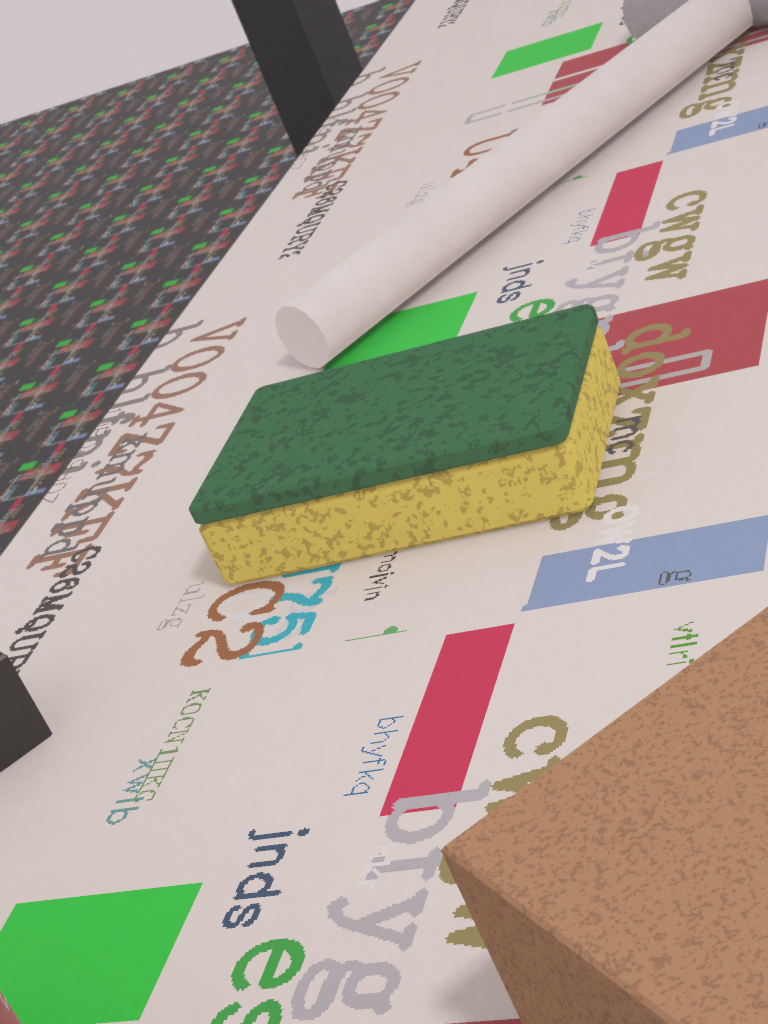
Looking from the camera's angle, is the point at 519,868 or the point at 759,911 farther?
the point at 519,868

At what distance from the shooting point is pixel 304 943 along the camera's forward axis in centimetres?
36.5

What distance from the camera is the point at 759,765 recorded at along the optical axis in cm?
28.7

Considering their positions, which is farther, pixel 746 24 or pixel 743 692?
pixel 746 24

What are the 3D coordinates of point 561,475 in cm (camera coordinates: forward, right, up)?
(46.4, 4.6, 0.9)

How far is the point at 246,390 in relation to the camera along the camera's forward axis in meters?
0.633

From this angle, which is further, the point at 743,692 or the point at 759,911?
the point at 743,692

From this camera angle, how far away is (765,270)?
0.556 meters

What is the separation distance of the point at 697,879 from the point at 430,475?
21.7 centimetres

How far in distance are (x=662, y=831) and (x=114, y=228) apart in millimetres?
3878

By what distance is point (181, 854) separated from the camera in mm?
407

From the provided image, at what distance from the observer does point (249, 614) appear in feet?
1.614

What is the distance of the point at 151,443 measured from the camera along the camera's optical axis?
62.4 centimetres

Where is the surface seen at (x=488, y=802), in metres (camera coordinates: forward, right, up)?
(0.382, 0.022, -0.062)

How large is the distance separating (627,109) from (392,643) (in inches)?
13.06

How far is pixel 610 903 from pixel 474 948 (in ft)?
0.255

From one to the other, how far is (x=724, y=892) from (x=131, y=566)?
0.310m

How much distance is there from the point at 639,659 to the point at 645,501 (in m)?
0.070

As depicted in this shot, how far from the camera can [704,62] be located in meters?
0.742

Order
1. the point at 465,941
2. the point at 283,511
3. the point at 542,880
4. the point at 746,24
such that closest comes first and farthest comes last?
the point at 542,880 → the point at 465,941 → the point at 283,511 → the point at 746,24

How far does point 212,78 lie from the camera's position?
498.2cm

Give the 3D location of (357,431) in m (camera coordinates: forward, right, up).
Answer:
(0.499, -0.007, 0.022)

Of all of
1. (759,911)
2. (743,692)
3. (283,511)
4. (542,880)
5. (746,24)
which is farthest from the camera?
(746,24)
